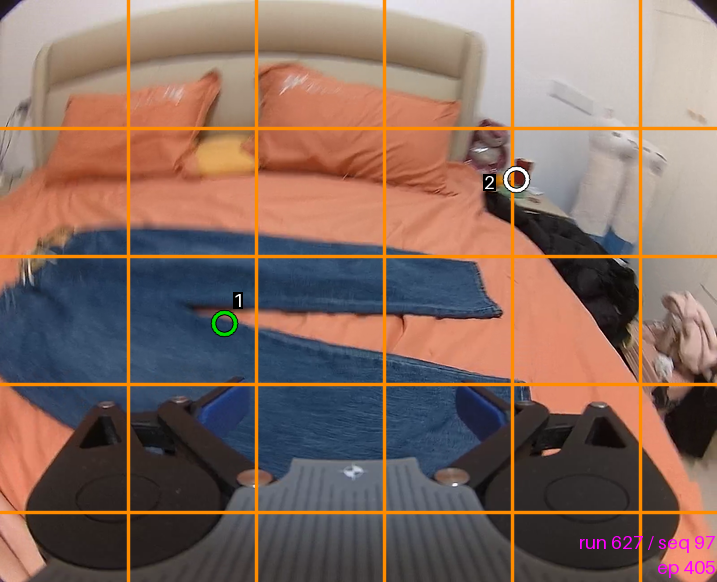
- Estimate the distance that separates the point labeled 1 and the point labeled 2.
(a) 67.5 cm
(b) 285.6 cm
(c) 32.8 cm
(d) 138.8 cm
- d
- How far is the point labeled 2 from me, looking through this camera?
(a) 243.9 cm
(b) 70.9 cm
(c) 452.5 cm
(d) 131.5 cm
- d
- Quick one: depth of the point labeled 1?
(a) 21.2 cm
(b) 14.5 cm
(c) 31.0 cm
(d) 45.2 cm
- d
